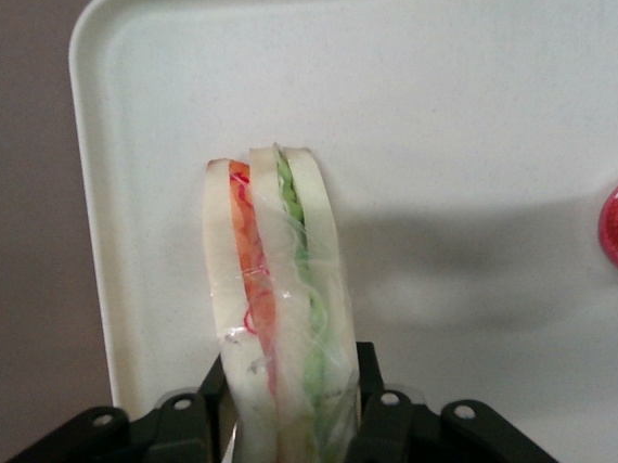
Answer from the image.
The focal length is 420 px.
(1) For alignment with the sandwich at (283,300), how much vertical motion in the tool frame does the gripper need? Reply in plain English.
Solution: On the wrist cam picture, the sandwich at (283,300) is away from where the fingers aim, vertically, by 3.0 cm up.
